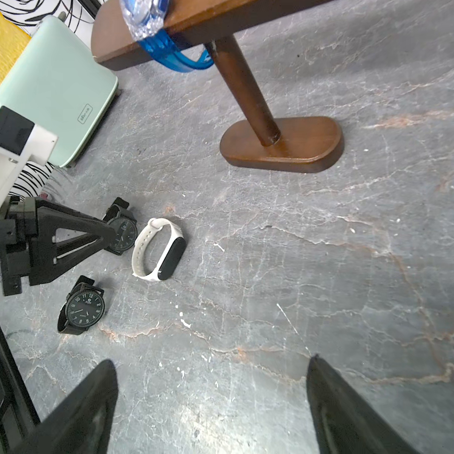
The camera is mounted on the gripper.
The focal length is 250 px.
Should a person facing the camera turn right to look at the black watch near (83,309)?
yes

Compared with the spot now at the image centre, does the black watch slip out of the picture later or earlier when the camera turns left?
later

